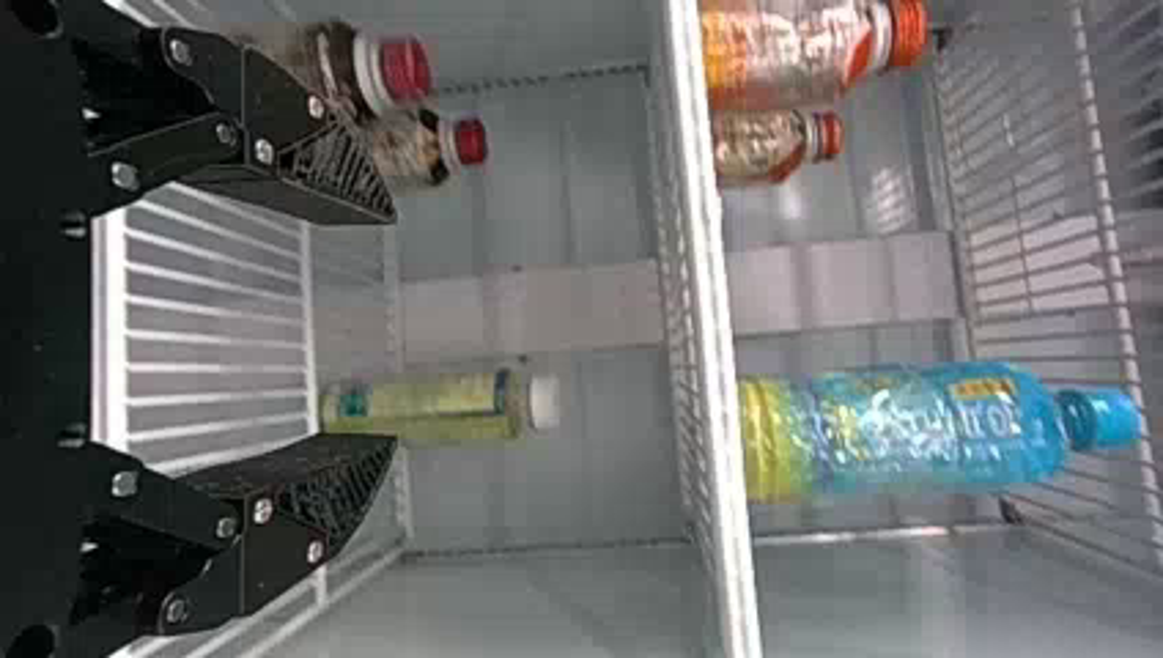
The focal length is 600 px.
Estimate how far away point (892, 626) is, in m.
0.355
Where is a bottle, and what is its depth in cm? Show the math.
Position in the image: (964, 429)
Edges: (937, 368), (944, 491)
Size in the image = √((944 - 937)² + (491 - 368)²) = 123 px
True size ≈ 6.1 cm
Distance = focal length · true size / size in the image = 600 · 6.1 / 123 = 29.8 cm
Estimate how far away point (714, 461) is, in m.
0.249
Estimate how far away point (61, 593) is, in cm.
8.2
